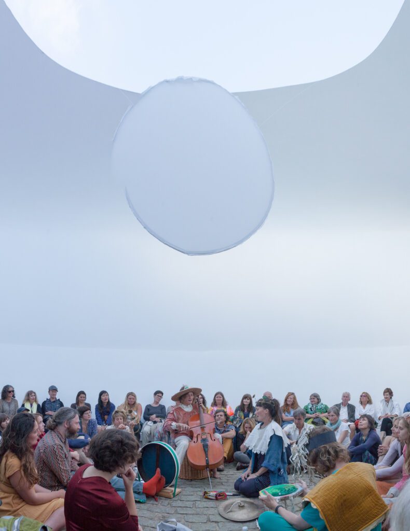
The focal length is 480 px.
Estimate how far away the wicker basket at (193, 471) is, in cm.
539.8
